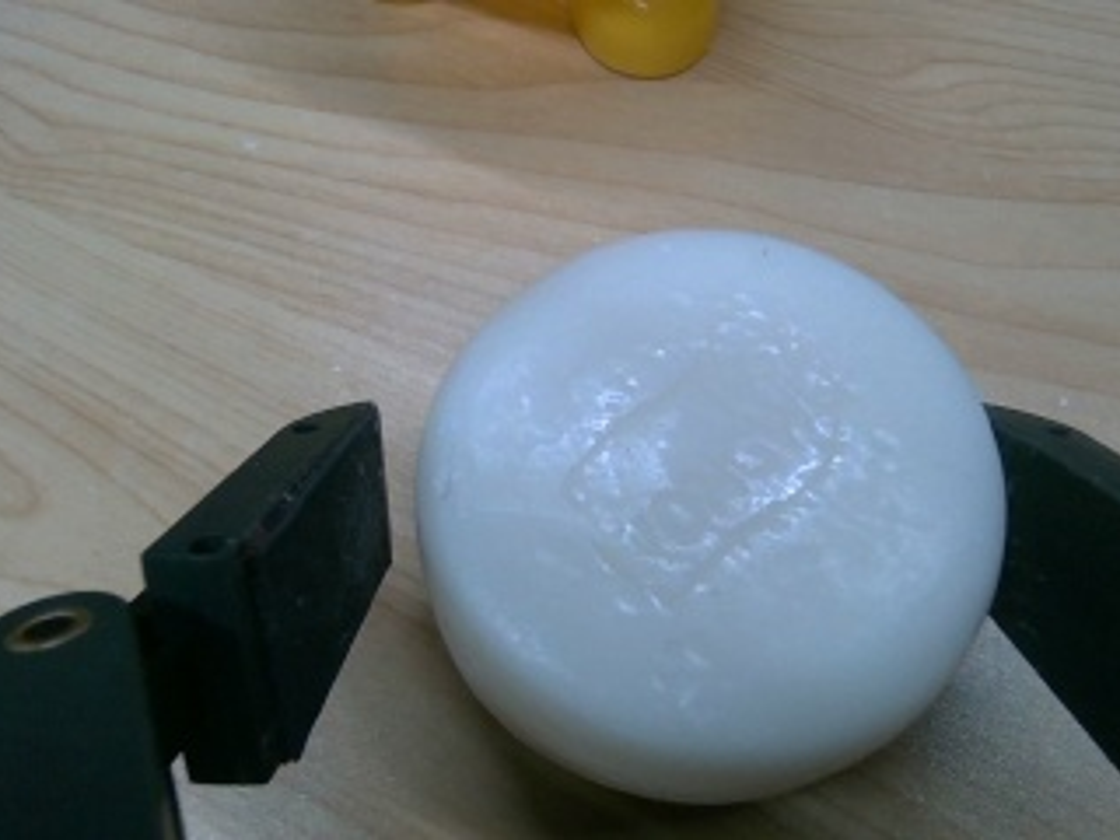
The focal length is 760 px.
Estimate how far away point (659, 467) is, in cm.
7.5
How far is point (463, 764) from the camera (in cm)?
10.0
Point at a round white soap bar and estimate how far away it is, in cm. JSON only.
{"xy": [712, 470], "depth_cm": 7.5}
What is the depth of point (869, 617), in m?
0.07
